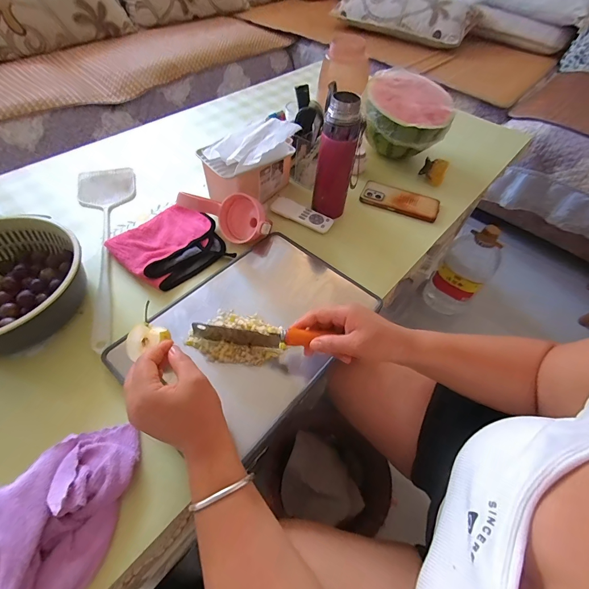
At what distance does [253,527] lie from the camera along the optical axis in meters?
0.28

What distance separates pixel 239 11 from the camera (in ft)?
5.34

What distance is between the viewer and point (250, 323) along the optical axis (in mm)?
461

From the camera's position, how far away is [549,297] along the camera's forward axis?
4.052ft

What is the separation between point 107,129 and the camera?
43.75 inches

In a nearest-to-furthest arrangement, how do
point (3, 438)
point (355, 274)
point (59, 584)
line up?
point (59, 584) < point (3, 438) < point (355, 274)

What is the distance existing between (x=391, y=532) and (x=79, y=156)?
116.0 centimetres

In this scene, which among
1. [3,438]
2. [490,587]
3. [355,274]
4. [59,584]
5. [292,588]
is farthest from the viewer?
[355,274]

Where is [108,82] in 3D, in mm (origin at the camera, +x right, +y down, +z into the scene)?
(-681, -777, 1160)

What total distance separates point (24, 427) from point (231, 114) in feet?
2.70

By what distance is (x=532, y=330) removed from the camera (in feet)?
4.10

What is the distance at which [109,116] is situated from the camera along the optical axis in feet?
3.61

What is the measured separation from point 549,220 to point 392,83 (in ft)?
2.93

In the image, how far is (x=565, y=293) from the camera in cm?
122.5

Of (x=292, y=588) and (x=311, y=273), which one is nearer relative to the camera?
(x=292, y=588)

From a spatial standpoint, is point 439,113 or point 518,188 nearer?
point 439,113

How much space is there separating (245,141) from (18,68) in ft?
4.07

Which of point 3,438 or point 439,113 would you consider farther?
point 439,113

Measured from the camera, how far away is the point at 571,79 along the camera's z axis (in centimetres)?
127.5

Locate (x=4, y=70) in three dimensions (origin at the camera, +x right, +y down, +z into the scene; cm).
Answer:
(-102.0, -78.6, 111.1)

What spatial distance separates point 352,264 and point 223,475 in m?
0.41

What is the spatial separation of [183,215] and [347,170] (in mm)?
317

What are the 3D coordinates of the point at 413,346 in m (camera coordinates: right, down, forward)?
(0.140, 0.061, 0.373)
